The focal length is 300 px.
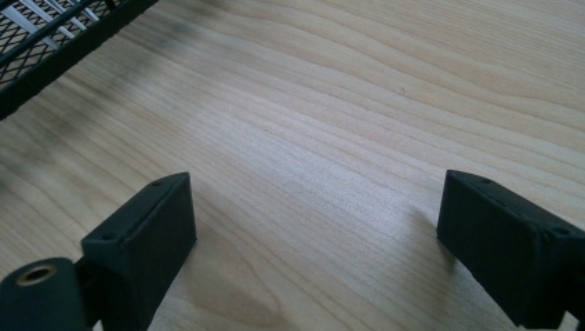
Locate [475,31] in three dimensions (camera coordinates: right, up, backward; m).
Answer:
(0.093, 0.068, -0.151)

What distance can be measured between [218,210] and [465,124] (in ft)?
0.344

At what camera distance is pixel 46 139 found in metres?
0.120

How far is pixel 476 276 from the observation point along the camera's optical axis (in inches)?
2.88

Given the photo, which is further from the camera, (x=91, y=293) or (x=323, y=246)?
(x=323, y=246)

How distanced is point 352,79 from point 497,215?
88 millimetres

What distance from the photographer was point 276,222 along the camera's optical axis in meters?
0.104

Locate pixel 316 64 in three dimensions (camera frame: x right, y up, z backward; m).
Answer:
(0.012, 0.048, -0.141)

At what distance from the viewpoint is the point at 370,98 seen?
0.430 feet

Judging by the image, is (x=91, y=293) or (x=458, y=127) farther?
(x=458, y=127)

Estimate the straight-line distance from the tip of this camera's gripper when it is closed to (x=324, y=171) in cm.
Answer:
0.6

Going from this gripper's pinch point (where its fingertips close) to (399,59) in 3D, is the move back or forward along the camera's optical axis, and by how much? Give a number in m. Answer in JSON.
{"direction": "forward", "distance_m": 0.030}

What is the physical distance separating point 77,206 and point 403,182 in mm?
119

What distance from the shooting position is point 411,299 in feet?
0.304

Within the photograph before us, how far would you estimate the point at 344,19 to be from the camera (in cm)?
15.6

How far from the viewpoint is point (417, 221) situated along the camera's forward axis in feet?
0.343

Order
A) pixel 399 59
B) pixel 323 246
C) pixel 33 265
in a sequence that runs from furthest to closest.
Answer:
pixel 399 59 > pixel 323 246 > pixel 33 265

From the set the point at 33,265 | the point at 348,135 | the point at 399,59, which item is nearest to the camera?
the point at 33,265

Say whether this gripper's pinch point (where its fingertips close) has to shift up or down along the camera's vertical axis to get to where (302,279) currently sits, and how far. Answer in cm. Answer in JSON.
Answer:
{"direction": "down", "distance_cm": 3.0}

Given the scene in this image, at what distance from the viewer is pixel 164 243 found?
6.9 centimetres

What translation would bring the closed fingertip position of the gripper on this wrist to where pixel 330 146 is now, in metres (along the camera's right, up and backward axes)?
(0.006, 0.014, -0.007)

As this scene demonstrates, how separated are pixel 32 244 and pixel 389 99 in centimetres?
14.4

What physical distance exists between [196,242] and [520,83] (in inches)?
6.02

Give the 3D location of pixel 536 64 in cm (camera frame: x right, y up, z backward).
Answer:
(11.4, 4.7, -14.0)

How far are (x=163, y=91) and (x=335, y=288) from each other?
0.353 feet

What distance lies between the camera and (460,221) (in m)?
0.078
